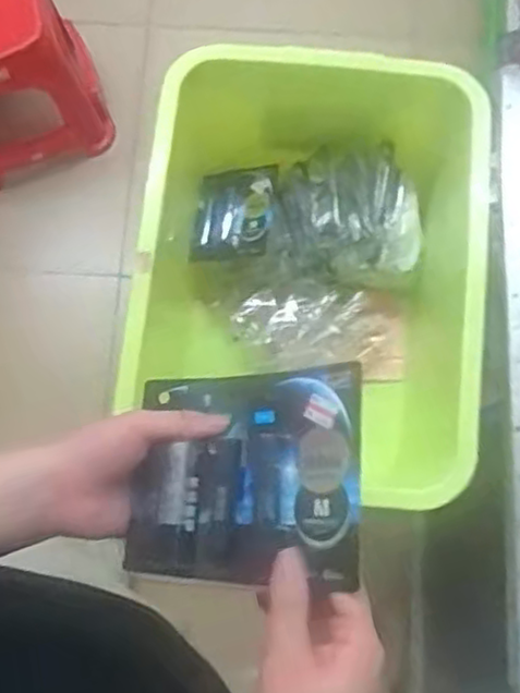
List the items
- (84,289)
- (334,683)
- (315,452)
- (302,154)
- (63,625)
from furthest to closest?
(84,289), (302,154), (63,625), (315,452), (334,683)

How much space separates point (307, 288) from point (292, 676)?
2.184 ft

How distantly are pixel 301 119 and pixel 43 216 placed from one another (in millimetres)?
898

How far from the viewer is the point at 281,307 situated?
41.04 inches

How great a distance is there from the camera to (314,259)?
99.1 centimetres

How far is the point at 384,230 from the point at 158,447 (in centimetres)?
55.4

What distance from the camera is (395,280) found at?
106.6 cm

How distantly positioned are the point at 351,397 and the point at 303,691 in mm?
164

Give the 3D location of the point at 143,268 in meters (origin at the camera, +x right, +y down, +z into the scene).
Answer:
(-0.123, -0.083, 0.805)

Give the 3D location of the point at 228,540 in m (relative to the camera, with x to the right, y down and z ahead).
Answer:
(-0.020, 0.121, 0.476)

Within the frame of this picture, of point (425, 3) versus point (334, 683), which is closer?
point (334, 683)

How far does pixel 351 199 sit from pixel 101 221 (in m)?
0.89

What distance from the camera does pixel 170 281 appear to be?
1044mm

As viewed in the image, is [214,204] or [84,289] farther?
[84,289]

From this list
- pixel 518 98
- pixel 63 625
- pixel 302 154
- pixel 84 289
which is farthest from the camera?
pixel 84 289

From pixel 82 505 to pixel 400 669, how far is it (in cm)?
96.3

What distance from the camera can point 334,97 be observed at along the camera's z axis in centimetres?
91.9

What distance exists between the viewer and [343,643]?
0.42 m

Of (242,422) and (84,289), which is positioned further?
(84,289)

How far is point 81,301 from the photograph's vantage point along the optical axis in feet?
5.47

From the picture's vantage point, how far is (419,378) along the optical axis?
3.399 ft

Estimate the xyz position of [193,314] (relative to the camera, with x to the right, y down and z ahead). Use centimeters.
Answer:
(-9.3, -4.5, 106.2)

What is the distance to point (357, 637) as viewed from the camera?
0.42 metres
